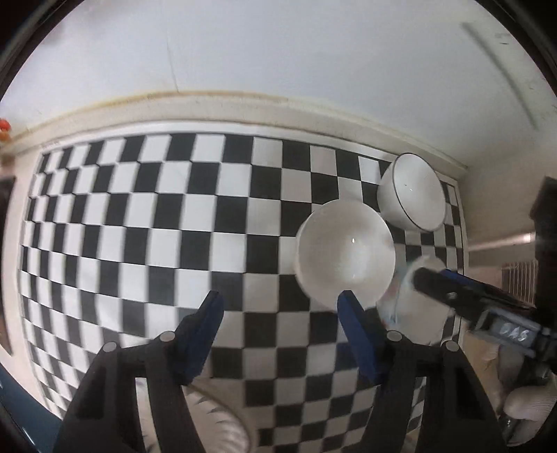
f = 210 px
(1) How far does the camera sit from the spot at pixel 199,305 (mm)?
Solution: 220 millimeters
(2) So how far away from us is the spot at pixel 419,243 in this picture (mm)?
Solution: 300 millimeters
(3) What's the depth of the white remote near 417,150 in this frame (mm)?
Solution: I'd need a view that shows the white remote, and this one doesn't.
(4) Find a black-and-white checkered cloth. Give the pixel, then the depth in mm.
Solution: 139,227, 220 millimeters
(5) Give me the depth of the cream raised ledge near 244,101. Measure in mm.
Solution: 236 millimeters
